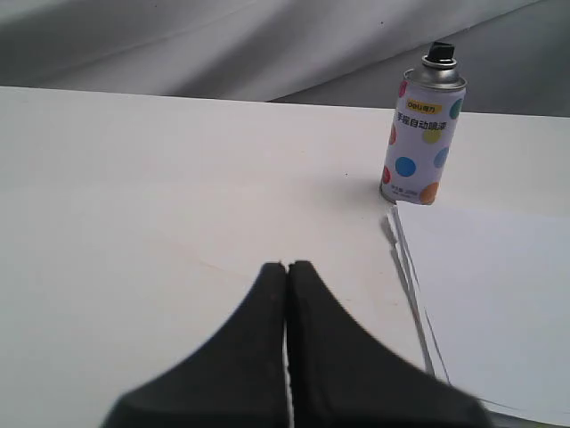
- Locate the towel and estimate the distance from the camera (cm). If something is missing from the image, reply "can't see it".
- can't see it
- How far do you reckon the spot at pixel column 512, row 28 is from the spot at pixel column 394, row 61, in cm? Answer in a sentence.
- As the crow flies, the spot at pixel column 512, row 28 to the spot at pixel column 394, row 61 is 23.9 centimetres.
- Which of these two is further from the camera: the spot at pixel column 157, row 170, the spot at pixel column 113, row 329? Answer in a sentence.
- Out of the spot at pixel column 157, row 170 and the spot at pixel column 113, row 329, the one further from the camera is the spot at pixel column 157, row 170.
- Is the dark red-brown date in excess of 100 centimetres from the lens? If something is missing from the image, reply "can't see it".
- can't see it
- Locate the spray can and estimate the distance from the camera (cm). If something is missing from the image, reply "can't see it".
- column 423, row 137, 41.7 centimetres
